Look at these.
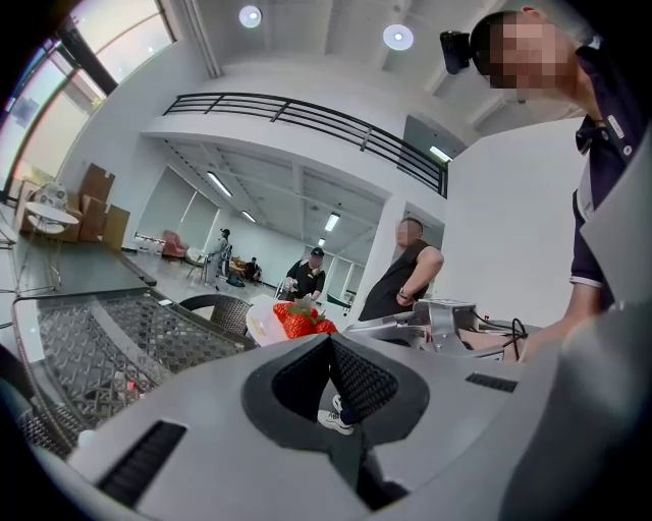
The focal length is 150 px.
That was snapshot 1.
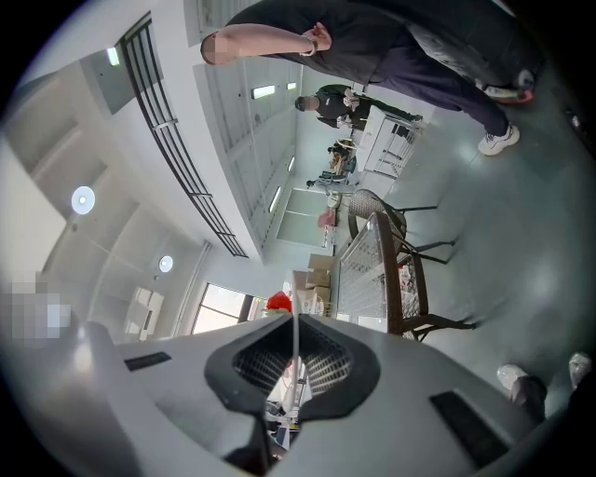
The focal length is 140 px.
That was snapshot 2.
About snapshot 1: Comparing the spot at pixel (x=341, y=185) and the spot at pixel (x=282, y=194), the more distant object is the spot at pixel (x=282, y=194).
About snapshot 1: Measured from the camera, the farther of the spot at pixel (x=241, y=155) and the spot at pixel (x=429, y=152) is the spot at pixel (x=429, y=152).
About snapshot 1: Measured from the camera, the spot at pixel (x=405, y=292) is 0.66m away.
